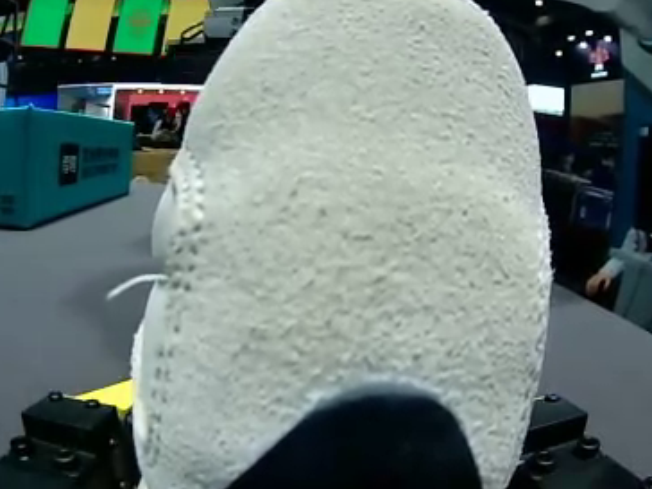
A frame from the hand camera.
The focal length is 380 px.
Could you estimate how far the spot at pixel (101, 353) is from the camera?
15.7 centimeters

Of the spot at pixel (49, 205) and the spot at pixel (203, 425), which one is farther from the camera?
The spot at pixel (49, 205)

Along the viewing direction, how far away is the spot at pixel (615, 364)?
19.1 centimeters

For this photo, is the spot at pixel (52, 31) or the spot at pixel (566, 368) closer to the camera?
The spot at pixel (566, 368)

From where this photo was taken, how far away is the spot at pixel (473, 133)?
5.5 centimeters

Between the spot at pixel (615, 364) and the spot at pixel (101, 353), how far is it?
30.7 centimeters

